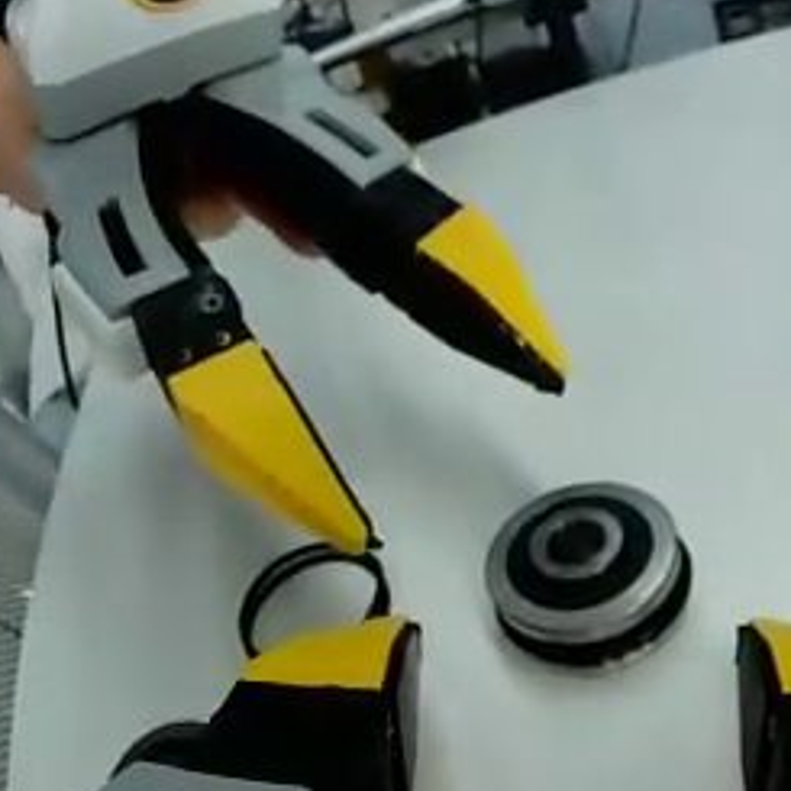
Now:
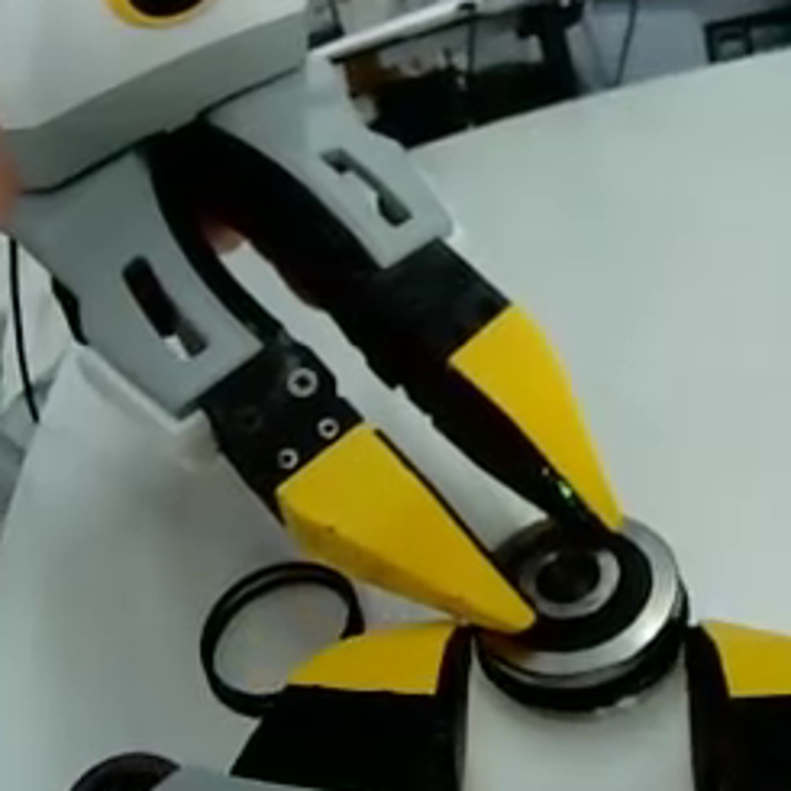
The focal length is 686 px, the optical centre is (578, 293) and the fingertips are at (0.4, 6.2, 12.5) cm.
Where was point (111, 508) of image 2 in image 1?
[152, 498]
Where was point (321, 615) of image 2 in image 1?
[350, 590]
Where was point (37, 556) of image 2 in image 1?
[78, 547]
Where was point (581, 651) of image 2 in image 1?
[588, 609]
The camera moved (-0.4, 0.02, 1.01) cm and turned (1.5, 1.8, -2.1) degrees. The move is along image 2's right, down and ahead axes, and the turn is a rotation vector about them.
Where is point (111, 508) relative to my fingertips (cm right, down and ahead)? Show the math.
In image 1: (152, 498)
Lens distortion: too large to triangulate
Estimated depth ≈ 18.3 cm
Right of the camera ≈ -15.6 cm
Down from the camera ≈ 7.2 cm
From the fingertips = (right, down, depth) − fingertips = (-15.6, 7.2, 18.3) − (0.4, 6.2, 12.5) = (-16.0, 1.0, 5.8) cm
Would the fingertips close on that exact spot? no
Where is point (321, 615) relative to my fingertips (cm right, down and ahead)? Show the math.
In image 1: (350, 590)
Lens distortion: too large to triangulate
Estimated depth ≈ 14.0 cm
Right of the camera ≈ -6.0 cm
Down from the camera ≈ 7.5 cm
From the fingertips = (right, down, depth) − fingertips = (-6.0, 7.5, 14.0) − (0.4, 6.2, 12.5) = (-6.4, 1.3, 1.5) cm
Would the fingertips close on that exact spot? no
